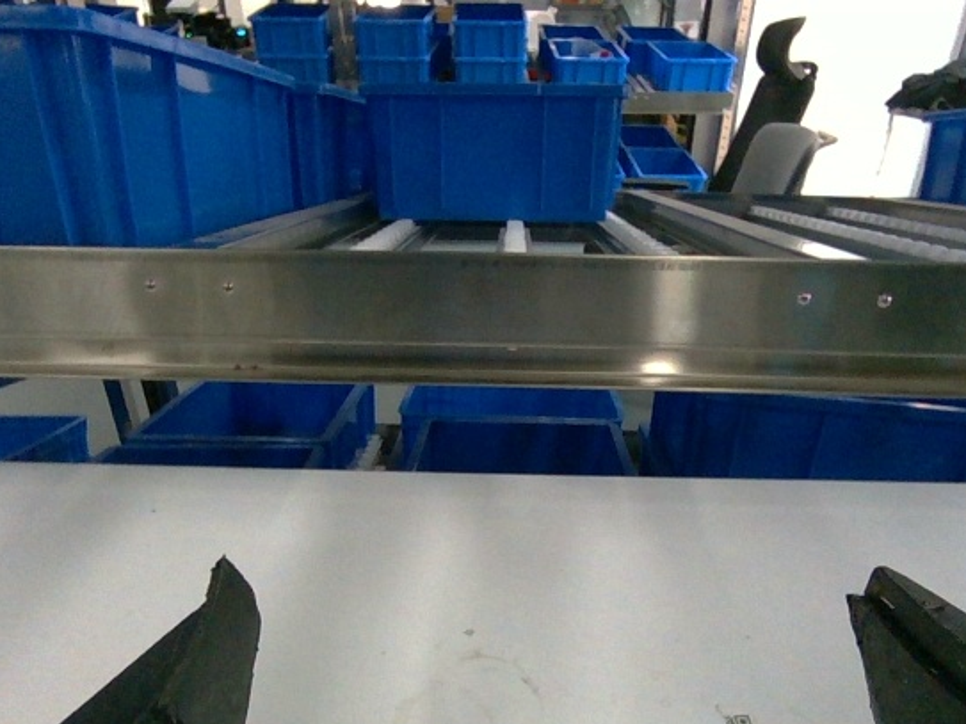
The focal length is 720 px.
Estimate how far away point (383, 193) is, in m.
0.951
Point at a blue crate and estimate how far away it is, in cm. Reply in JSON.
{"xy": [463, 152], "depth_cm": 92.7}
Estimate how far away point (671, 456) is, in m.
1.009
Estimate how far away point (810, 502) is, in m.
0.576
